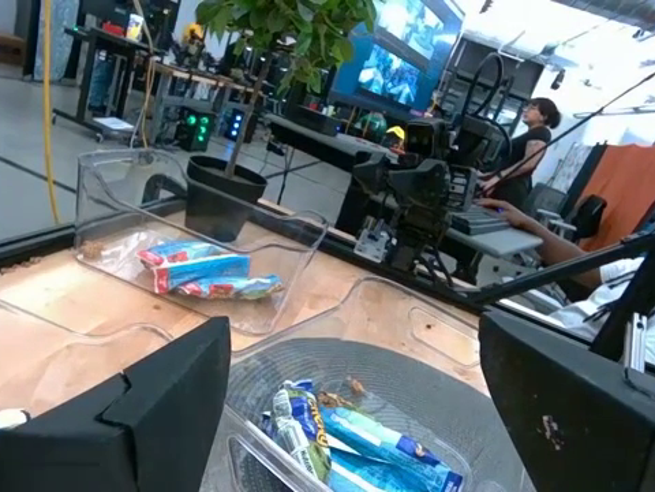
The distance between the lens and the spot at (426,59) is 160 centimeters.
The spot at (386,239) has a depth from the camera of 84 centimeters.
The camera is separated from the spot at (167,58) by 491 centimeters.
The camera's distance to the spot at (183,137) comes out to 534 centimeters.
